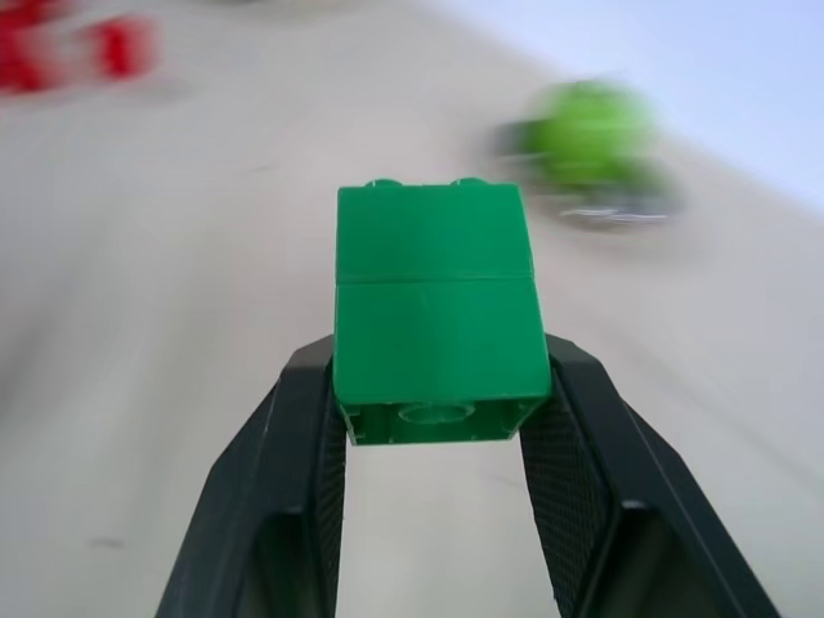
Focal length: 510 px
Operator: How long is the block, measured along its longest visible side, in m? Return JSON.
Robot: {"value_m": 0.045}
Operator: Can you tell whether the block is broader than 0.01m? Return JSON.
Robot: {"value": true}
